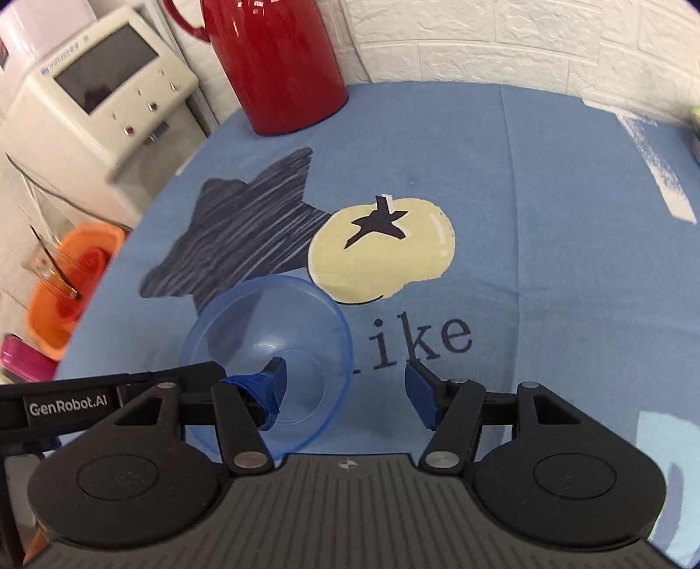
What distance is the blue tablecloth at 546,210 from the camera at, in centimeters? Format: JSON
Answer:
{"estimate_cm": 21.8}
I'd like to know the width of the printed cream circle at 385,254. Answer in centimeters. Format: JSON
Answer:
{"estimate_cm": 11.1}
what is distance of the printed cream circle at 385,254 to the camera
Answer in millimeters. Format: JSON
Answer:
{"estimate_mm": 232}
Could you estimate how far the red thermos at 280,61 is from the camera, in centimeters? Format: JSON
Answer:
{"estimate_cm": 30.9}
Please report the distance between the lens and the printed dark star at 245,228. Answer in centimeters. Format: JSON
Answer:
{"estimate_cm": 28.7}
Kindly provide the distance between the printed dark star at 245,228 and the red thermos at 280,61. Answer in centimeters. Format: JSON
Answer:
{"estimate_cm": 21.0}
